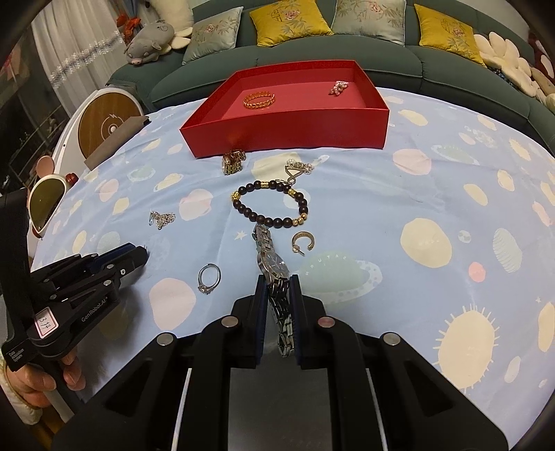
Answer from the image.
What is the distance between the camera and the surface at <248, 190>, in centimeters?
20.6 centimeters
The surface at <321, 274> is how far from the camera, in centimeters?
14.6 centimeters
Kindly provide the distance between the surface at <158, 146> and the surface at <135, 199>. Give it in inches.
5.1 inches
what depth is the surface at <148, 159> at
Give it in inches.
12.0 inches
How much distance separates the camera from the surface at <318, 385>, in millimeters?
103 millimeters
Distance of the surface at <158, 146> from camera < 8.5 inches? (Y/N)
N
